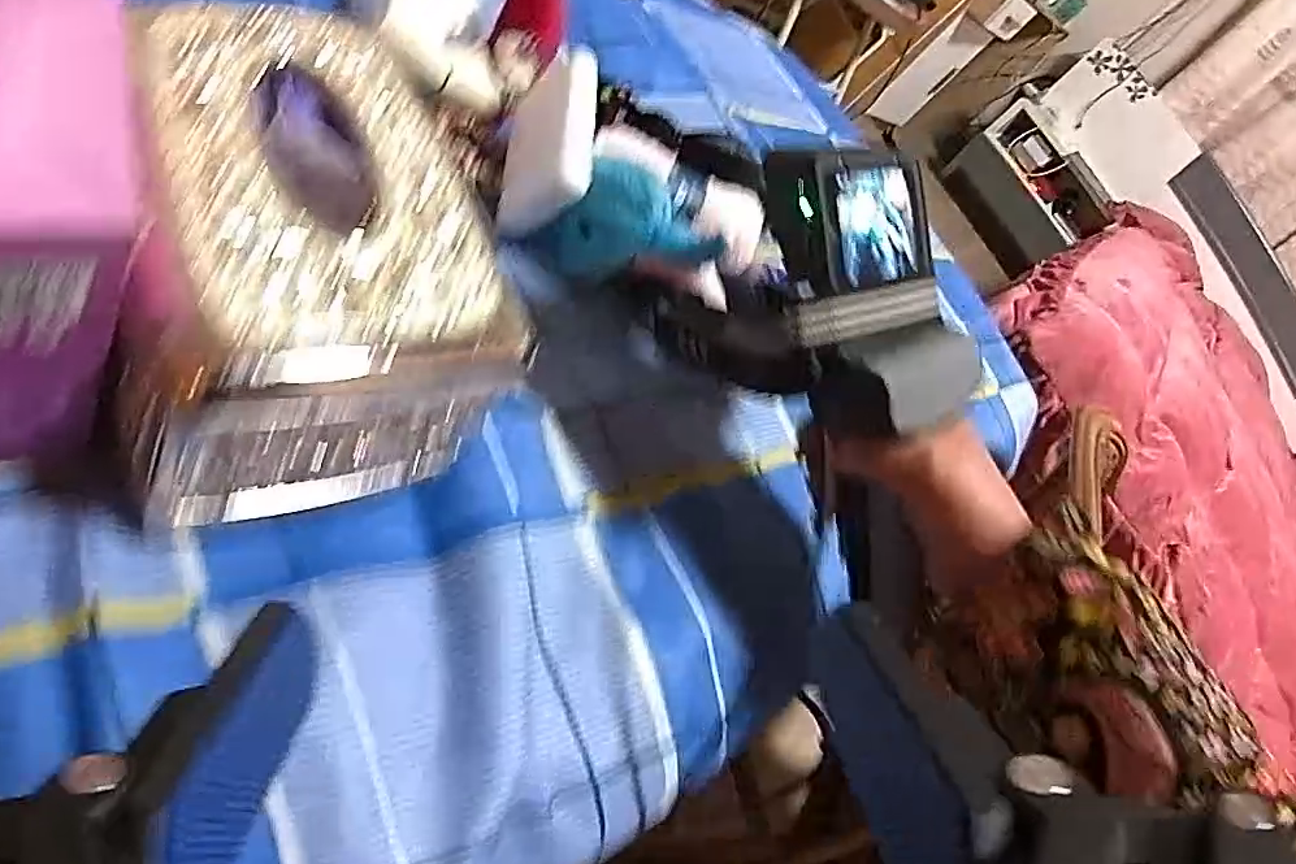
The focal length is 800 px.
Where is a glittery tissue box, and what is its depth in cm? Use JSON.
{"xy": [323, 313], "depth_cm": 21.1}
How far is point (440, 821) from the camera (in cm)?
24.5
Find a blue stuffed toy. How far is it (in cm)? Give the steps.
Location: (627, 220)
Edges: (591, 282), (671, 193)
Size in pixels = sqrt((671 - 591)^2 + (282 - 193)^2) = 120 px
Physical size: about 6.6 cm
Depth = focal length * physical size / size in pixels = 800 * 6.6 / 120 = 44.0 cm
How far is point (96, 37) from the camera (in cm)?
18.5
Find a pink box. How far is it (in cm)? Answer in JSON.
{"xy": [20, 185], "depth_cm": 14.9}
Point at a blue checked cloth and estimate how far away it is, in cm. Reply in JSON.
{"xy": [554, 635], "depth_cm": 30.9}
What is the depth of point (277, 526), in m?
0.277
